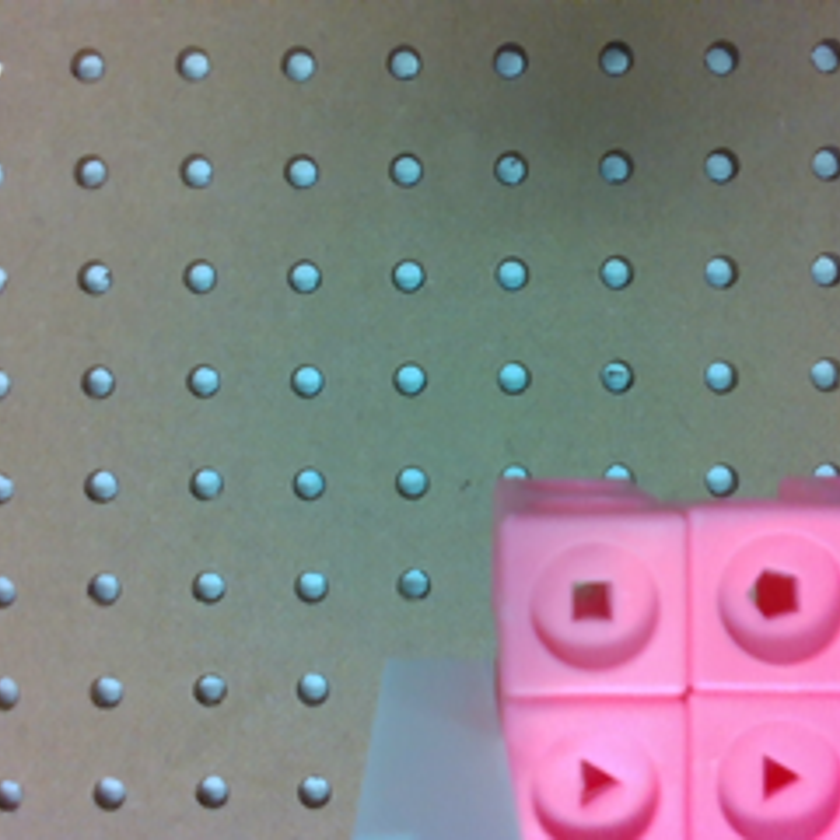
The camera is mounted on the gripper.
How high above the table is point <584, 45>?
approx. 0 mm
